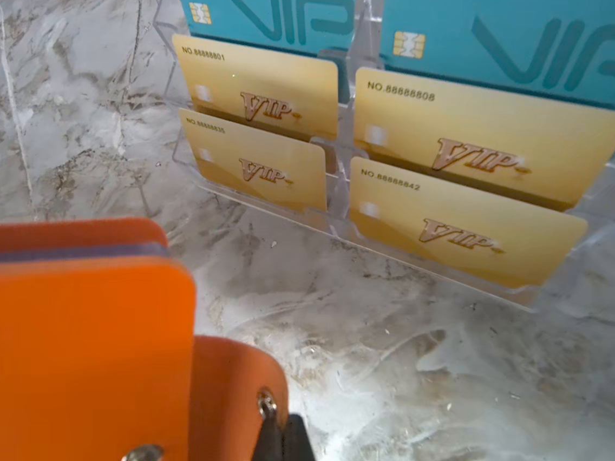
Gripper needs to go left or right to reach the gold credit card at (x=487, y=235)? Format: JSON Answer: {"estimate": "right"}
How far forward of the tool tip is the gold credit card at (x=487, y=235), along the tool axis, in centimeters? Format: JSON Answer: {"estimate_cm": 6.7}
